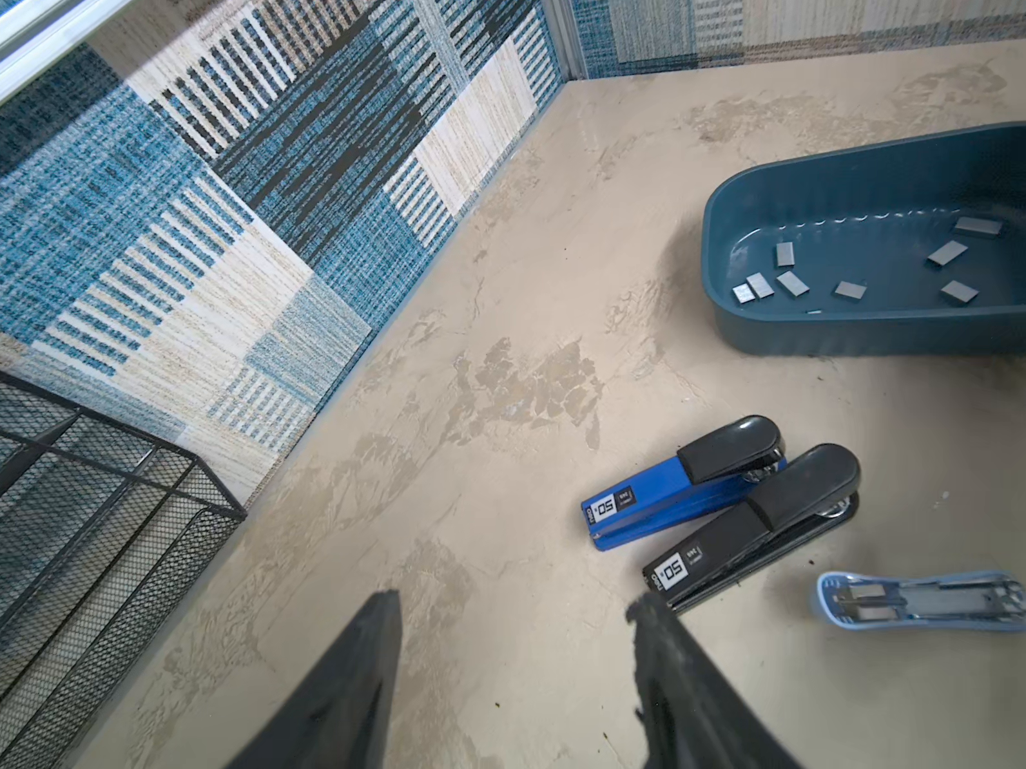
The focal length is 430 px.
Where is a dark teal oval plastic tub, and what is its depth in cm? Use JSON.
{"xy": [865, 207], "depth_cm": 38.5}
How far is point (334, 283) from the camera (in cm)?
56.6
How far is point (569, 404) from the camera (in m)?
0.421
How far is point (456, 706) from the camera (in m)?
0.326
